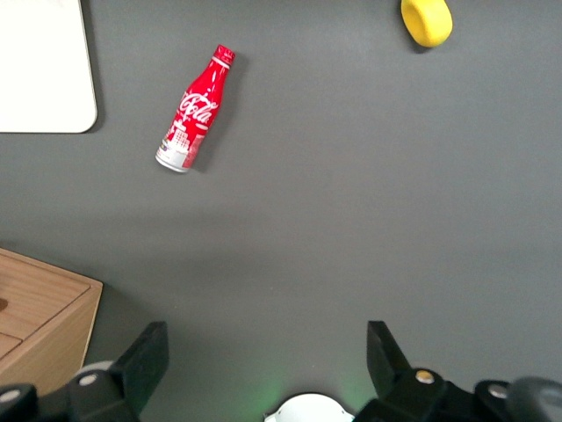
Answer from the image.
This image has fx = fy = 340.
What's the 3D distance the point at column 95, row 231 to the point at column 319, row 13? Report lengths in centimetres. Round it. I get 50cm.
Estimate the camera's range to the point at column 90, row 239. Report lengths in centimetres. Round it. It's 58cm away.
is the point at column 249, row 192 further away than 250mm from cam Yes.
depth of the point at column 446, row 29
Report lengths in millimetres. I'd estimate 451mm.
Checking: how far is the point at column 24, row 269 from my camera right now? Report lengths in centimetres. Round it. It's roughly 56cm from the lens.
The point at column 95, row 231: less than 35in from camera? Yes.
